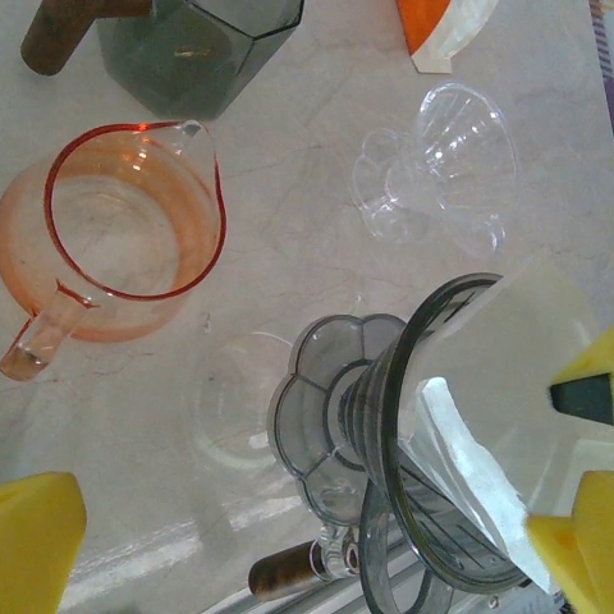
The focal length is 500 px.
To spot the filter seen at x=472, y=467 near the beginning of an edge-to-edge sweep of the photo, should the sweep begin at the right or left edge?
right
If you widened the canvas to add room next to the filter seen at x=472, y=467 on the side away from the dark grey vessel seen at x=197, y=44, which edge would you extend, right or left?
right
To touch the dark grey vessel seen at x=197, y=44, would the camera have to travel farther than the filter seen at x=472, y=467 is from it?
yes
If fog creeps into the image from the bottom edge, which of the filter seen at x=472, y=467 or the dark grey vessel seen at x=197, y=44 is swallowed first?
the filter
